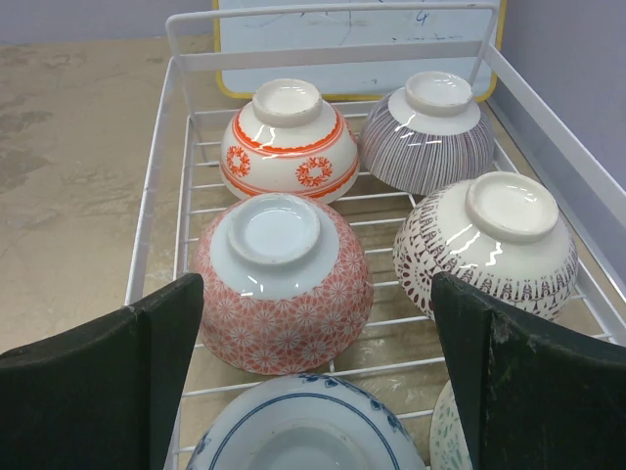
Comparing the purple-patterned bowl @ column 426, row 134 with the blue-and-white bowl @ column 305, row 421, the object farther away from the gripper's fingertips is the purple-patterned bowl.
Moving the pink bowl @ column 261, row 332 over to the purple-patterned bowl @ column 426, row 134 requires a horizontal shift in the frame to the right.
compared to the purple-patterned bowl @ column 426, row 134, the orange-and-white bowl @ column 288, row 142 is more to the left in this shot.
The answer for where the purple-patterned bowl @ column 426, row 134 is vertically in the image relative to the pink bowl @ column 261, row 332 is up.
the depth move for the blue-and-white bowl @ column 305, row 421 to reach the orange-and-white bowl @ column 288, row 142, relative to the camera, is farther
